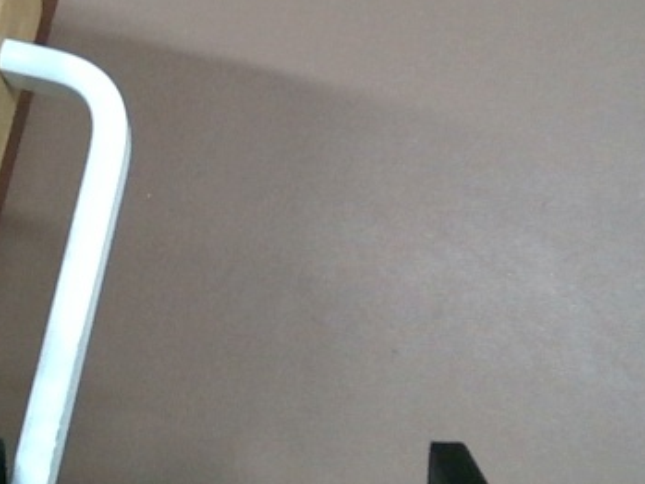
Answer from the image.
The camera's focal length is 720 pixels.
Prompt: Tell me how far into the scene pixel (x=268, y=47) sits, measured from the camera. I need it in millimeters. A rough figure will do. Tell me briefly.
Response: The depth of pixel (x=268, y=47) is 323 millimeters.

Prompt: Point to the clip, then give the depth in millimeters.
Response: I'd need a view that shows the clip, and this one doesn't.

